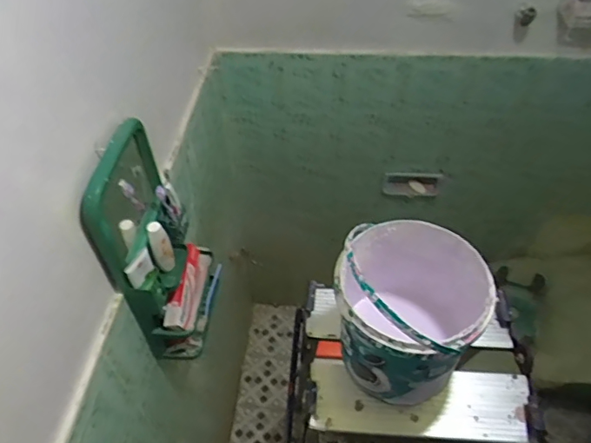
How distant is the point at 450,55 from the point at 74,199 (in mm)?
1351

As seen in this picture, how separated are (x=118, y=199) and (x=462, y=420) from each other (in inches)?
31.62

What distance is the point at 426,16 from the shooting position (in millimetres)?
1600

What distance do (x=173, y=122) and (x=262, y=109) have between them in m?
0.613

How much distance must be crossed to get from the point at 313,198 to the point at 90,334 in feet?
4.477

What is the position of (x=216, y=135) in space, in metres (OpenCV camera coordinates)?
(-0.303, -0.333, 1.899)

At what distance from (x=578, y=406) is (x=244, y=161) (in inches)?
69.78

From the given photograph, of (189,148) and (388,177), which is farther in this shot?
(388,177)

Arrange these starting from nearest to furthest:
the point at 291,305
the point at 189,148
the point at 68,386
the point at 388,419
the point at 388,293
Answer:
the point at 388,419
the point at 388,293
the point at 68,386
the point at 189,148
the point at 291,305

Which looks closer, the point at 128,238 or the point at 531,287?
the point at 128,238

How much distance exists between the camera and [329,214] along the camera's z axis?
218.6 cm

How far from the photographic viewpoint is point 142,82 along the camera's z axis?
1.219 metres

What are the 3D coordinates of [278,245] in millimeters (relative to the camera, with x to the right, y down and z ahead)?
(-78, 110, 2280)

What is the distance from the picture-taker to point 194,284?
3.915 ft

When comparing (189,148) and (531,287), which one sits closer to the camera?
(189,148)

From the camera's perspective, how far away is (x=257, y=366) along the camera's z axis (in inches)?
102.56

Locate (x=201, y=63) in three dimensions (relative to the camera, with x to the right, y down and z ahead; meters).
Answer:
(-0.290, -0.486, 1.519)

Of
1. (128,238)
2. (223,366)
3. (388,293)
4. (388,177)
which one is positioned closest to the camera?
(388,293)

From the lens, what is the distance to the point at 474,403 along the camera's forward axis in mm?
615

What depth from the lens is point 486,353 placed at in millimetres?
668

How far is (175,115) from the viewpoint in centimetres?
132.7

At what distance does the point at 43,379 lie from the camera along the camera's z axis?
30.34 inches

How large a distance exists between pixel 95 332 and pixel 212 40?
127.6 centimetres
